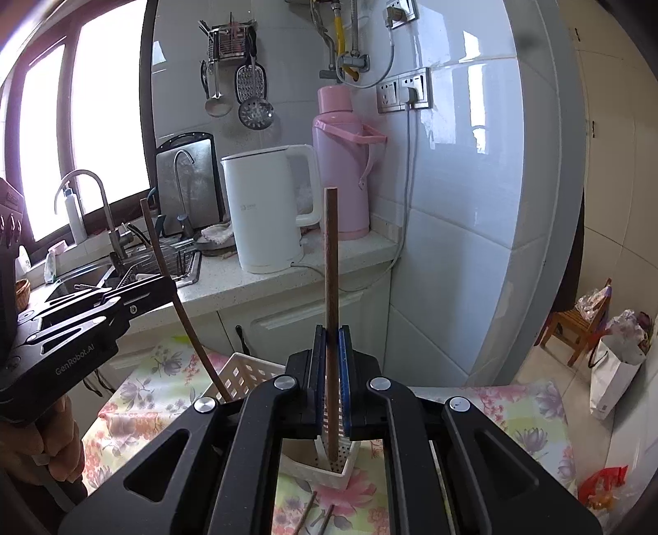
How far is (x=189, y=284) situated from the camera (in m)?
0.504

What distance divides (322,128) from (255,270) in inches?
13.86

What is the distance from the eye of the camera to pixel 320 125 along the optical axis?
512 mm

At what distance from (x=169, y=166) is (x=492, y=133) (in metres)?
0.987

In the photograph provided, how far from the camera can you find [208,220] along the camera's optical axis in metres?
0.834

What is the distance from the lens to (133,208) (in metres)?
0.828

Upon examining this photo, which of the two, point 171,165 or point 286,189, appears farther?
point 171,165

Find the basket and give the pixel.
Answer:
(329, 469)

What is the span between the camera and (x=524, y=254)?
13.79 inches

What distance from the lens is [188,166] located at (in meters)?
0.771

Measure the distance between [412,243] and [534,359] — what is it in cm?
131.4

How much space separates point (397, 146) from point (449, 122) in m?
0.163

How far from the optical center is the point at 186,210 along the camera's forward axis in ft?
2.646

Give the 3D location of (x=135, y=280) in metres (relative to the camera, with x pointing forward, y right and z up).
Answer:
(0.675, -0.662, -0.027)

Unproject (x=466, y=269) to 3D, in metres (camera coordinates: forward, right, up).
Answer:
(0.429, 0.255, 0.005)

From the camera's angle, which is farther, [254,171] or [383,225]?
[383,225]

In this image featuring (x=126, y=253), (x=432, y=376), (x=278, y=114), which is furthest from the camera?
(x=126, y=253)

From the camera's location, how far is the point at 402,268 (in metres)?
0.626
